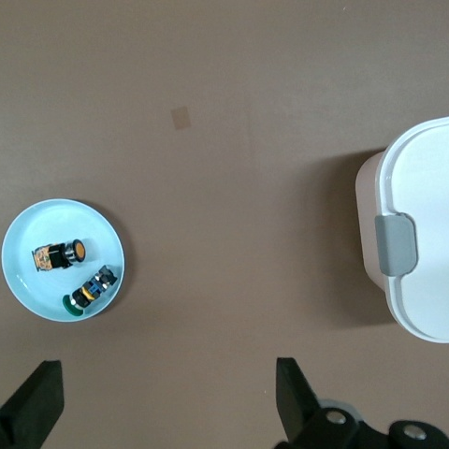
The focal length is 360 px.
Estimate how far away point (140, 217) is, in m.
0.539
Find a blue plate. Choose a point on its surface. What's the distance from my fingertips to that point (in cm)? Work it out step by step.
Where the fingertips would meet: pixel (171, 365), depth ≈ 16.4 cm
Blue plate: pixel (53, 220), depth ≈ 54.4 cm
Ahead = object depth - fingertip depth = 54.4 - 16.4 = 38.0 cm
Right of the fingertips ≈ -20.1 cm
Down from the fingertips ≈ -7.5 cm
Distance = √(ahead² + right² + down²) = √(38.0² + (-20.1)² + (-7.5)²) = 43.6 cm
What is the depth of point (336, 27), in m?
0.490
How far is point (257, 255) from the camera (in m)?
0.537
